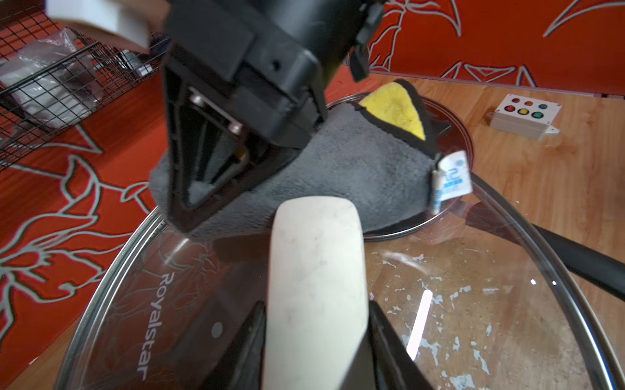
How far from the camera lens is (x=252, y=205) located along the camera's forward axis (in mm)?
112

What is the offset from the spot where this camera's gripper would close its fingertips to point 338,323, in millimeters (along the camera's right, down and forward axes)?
(7, -7, -20)

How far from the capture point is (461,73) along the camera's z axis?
23.26 inches

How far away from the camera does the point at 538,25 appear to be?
456 mm

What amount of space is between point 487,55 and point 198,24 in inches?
27.61

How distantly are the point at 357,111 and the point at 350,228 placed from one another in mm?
64

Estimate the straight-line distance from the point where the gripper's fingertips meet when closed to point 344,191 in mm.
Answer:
53

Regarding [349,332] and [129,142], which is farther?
[129,142]

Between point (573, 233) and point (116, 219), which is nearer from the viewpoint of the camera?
point (573, 233)

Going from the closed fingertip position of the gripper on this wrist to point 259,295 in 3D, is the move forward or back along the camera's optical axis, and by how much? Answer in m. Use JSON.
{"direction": "forward", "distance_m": 0.078}

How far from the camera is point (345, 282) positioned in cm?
8.2

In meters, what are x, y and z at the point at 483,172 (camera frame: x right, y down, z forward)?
(0.293, -0.027, 0.383)

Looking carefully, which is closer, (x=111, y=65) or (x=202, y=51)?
(x=202, y=51)

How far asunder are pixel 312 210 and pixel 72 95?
32.5cm

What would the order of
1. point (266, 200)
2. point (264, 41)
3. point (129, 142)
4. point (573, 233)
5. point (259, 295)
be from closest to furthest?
point (264, 41), point (266, 200), point (259, 295), point (573, 233), point (129, 142)

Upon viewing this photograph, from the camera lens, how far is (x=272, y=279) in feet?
0.271

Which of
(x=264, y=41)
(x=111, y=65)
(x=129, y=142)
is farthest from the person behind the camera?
(x=129, y=142)

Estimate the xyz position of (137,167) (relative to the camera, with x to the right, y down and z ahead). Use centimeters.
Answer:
(-35.7, -4.0, 43.5)

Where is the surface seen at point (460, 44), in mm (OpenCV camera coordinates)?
(365, -342, 551)

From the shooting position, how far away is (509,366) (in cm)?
23.8

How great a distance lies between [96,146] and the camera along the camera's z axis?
1.253 ft

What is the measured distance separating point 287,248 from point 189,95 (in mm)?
79

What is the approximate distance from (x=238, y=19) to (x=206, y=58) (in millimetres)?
16

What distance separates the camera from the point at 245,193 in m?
0.112

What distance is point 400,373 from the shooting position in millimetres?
61

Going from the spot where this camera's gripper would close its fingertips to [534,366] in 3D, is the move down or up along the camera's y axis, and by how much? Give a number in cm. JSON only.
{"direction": "down", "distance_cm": 12.9}

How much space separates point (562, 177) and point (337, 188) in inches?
17.53
